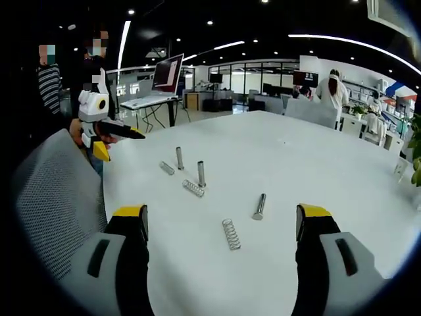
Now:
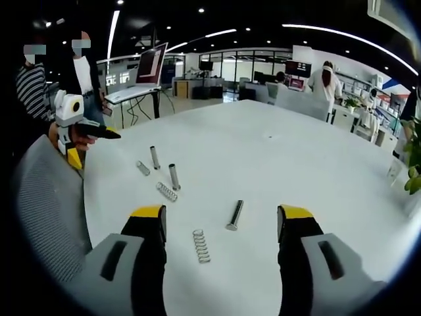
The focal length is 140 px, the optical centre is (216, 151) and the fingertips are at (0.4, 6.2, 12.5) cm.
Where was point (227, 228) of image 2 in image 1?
[253, 218]
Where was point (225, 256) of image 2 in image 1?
[252, 244]
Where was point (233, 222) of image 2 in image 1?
[259, 212]
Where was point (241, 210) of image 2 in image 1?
[264, 203]
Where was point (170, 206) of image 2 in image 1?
[197, 200]
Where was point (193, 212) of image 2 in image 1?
[220, 205]
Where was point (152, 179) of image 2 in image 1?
[176, 178]
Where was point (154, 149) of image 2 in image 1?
[179, 150]
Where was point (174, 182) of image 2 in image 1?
[201, 180]
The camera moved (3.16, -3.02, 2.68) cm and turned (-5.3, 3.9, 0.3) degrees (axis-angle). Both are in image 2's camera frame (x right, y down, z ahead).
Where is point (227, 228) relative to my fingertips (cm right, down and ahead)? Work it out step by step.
In image 1: (253, 218)
Lens distortion: too large to triangulate
Depth by eye: about 19.7 cm
Right of the camera: about 1.7 cm
Down from the camera: about 12.2 cm
Offset = (right, down, depth) - fingertips = (1.7, 12.2, 19.7) - (0.4, 6.2, 12.5) = (1.3, 6.0, 7.2) cm
Is that point where the fingertips would close? no
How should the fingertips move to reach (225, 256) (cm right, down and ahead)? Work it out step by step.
In image 1: (252, 244)
Lens distortion: too large to triangulate
Depth by eye: about 15.3 cm
Right of the camera: about 1.2 cm
Down from the camera: about 14.5 cm
Offset = (right, down, depth) - fingertips = (1.2, 14.5, 15.3) - (0.4, 6.2, 12.5) = (0.8, 8.3, 2.8) cm
Is that point where the fingertips would close? no
